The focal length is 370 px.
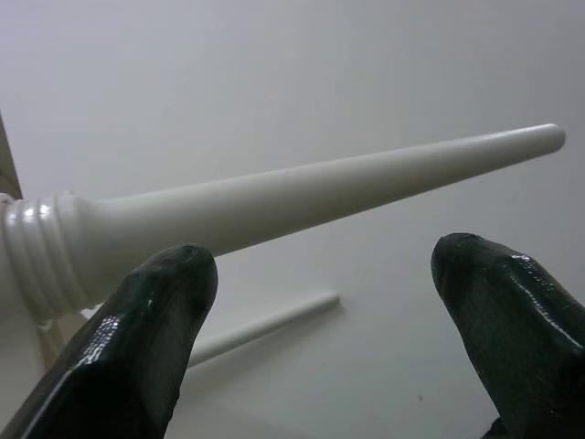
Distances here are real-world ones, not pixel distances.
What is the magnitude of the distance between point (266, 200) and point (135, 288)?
0.216ft

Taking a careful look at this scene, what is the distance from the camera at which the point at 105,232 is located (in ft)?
0.335

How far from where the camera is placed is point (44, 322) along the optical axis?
0.322 ft

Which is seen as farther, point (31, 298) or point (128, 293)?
point (31, 298)

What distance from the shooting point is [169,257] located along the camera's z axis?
8.3 cm

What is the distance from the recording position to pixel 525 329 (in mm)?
66

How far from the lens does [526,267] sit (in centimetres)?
7.2

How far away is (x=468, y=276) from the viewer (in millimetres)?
85

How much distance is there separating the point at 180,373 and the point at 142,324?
0.020m

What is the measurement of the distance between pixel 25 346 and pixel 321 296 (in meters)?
0.556

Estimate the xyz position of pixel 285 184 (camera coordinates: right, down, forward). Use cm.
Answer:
(-0.4, -1.2, 13.4)

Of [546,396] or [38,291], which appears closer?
[546,396]

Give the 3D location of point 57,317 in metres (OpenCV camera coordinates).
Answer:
(-0.064, 0.027, 0.099)

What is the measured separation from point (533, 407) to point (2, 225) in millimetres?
120

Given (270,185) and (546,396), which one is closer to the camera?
(546,396)

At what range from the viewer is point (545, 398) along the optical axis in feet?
0.202

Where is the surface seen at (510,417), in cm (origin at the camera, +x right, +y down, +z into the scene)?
(4.1, 3.8, 7.1)

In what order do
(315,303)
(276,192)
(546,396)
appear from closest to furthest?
(546,396) < (276,192) < (315,303)

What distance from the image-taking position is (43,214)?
0.311 ft

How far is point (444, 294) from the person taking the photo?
3.89 inches

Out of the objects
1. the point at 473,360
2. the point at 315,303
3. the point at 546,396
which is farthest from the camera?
the point at 315,303

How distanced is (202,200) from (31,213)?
0.150 ft
